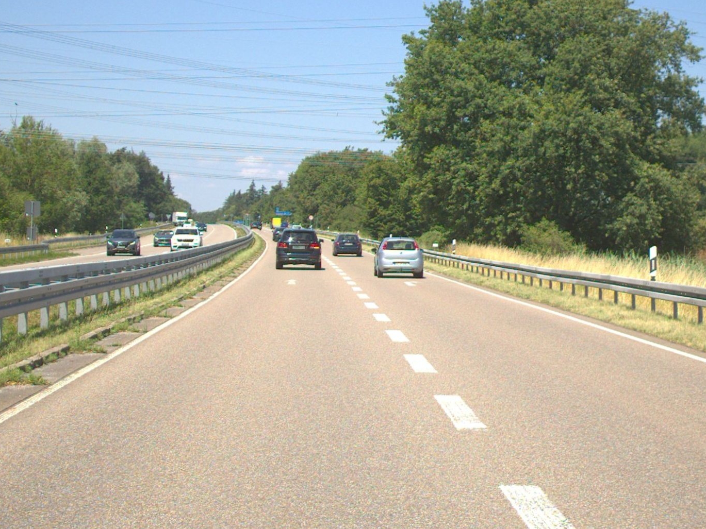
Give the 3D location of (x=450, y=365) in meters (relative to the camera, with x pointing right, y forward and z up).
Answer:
(1.16, 20.93, -1.19)

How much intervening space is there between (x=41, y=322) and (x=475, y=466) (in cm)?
1435

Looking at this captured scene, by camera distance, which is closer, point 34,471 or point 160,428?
point 34,471

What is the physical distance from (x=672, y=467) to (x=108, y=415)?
514 cm

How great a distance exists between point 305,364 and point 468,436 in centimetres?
754

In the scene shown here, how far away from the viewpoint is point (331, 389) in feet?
57.4

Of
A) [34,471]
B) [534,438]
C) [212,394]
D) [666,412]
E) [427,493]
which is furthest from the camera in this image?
[212,394]

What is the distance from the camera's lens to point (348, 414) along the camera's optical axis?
49.2ft

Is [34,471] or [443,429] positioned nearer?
[34,471]

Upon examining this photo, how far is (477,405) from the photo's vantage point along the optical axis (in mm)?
15845

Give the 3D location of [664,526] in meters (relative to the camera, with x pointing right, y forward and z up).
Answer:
(1.65, 9.34, -1.38)

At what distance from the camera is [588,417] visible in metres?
14.9

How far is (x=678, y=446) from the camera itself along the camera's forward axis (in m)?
12.9

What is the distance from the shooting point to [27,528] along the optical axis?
915 cm

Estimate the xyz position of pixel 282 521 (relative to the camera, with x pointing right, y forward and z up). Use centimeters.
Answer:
(-38, 949, -137)

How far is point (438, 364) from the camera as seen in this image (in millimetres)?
20881

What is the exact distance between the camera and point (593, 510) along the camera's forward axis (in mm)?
9742

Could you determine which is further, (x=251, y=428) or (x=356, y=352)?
(x=356, y=352)

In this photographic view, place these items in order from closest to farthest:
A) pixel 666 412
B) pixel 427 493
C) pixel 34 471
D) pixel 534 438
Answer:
1. pixel 427 493
2. pixel 34 471
3. pixel 534 438
4. pixel 666 412

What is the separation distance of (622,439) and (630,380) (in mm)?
5504

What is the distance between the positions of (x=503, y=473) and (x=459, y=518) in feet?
6.18

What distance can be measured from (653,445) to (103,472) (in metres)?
4.08

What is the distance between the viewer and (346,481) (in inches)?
428
